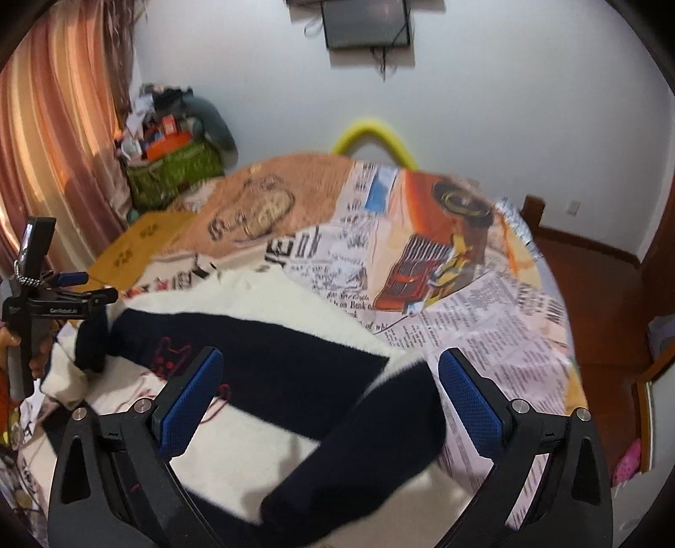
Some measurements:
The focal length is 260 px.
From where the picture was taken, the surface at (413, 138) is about 1.150 m away.
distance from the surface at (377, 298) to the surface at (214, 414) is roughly 0.209 m
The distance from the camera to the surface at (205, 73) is 1.124 m.
